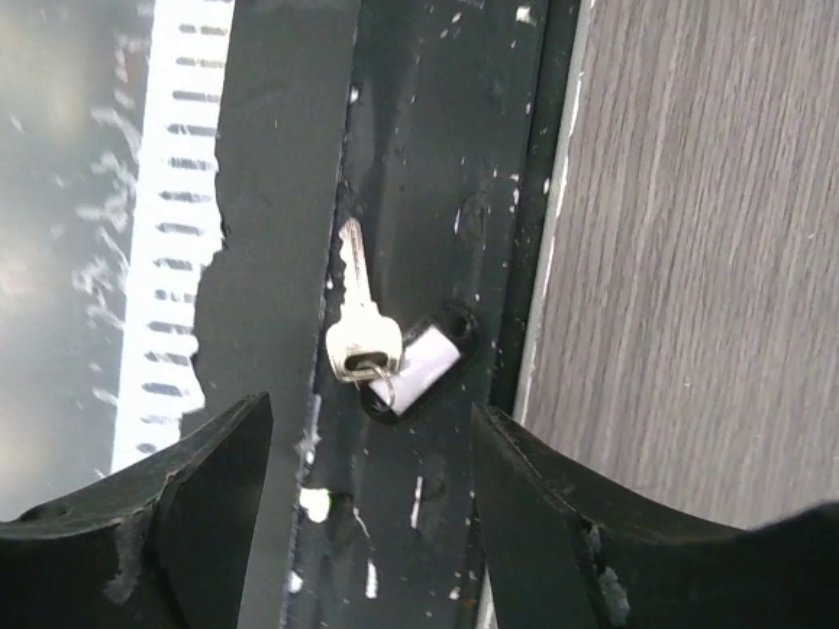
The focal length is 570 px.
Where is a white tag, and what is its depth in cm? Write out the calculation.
Pixel: (418, 365)
Opposite edges: (385, 401), (448, 338)
Span in the image = √((448 - 385)² + (401 - 338)²) = 89 px
True span ≈ 3.0 cm
Distance from the camera = focal length × true span / span in the image = 570 × 3.0 / 89 = 19.2 cm
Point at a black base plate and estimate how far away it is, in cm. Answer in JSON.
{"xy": [403, 131], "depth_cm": 18.4}
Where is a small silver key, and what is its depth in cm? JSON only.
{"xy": [358, 326], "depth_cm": 18.9}
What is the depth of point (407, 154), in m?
0.185
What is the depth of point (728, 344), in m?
0.187
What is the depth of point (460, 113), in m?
0.183
